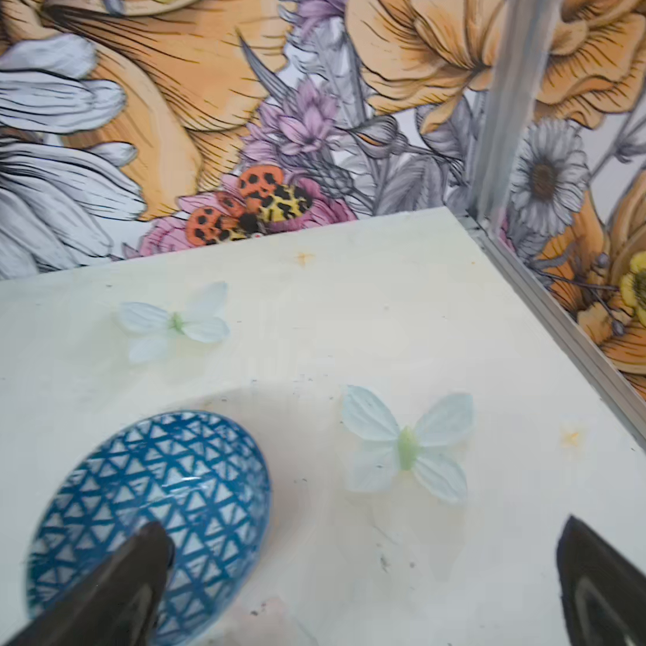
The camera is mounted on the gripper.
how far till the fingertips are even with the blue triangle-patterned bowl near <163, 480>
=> The blue triangle-patterned bowl near <163, 480> is 12.2 cm ahead.
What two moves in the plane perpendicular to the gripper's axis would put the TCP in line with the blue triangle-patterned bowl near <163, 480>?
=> The sideways and vertical offset from the gripper's axis to the blue triangle-patterned bowl near <163, 480> is 12.5 cm to the left and 11.4 cm down.
